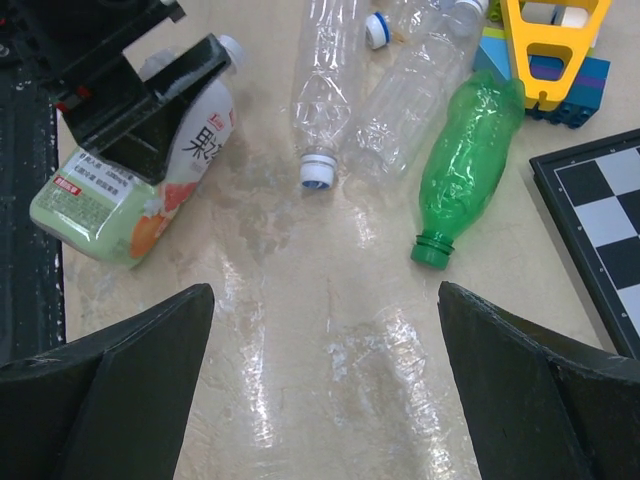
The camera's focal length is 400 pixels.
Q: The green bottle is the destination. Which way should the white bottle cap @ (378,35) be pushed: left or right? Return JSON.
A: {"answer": "right"}
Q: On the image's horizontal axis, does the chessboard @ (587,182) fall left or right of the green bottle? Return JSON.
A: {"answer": "right"}
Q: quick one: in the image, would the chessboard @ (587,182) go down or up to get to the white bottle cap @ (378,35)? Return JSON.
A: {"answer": "up"}
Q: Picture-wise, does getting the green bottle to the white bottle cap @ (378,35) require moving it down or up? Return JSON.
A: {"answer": "up"}
